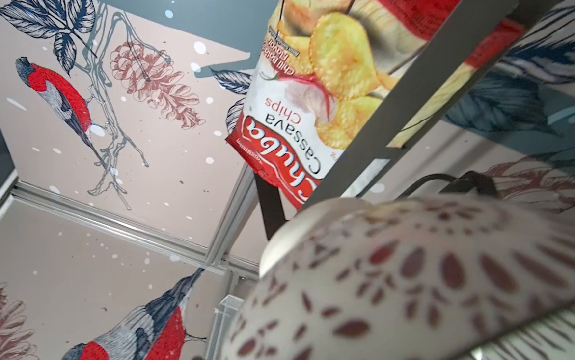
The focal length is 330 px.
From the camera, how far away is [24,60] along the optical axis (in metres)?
0.47

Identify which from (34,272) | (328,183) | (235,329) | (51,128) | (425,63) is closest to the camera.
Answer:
(235,329)

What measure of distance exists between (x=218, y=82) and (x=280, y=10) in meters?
0.21

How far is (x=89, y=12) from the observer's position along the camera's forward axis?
0.41 m

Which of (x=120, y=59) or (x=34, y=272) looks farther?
(x=34, y=272)

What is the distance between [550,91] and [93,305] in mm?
854

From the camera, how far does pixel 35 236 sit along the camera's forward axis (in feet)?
2.29

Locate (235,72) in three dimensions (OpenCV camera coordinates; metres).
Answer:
(-0.077, -0.142, 0.465)

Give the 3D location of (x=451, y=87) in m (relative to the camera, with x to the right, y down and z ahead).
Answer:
(0.111, -0.060, 0.262)

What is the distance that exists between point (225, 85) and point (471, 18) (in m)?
0.33

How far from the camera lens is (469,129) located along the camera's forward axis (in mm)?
497

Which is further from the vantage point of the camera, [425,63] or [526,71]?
[526,71]

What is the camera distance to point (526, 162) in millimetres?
521

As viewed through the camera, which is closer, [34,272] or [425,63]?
[425,63]

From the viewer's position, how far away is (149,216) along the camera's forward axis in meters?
0.76

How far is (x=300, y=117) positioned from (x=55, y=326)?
0.69 metres

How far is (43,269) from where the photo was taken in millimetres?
674

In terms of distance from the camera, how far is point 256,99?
364mm

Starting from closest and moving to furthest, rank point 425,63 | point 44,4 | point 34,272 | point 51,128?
point 425,63 < point 44,4 < point 51,128 < point 34,272

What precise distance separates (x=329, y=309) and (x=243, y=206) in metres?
0.56

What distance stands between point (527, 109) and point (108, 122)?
61.7 cm

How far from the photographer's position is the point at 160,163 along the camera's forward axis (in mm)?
623

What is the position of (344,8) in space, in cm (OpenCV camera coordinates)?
(4.0, -12.1, 26.5)
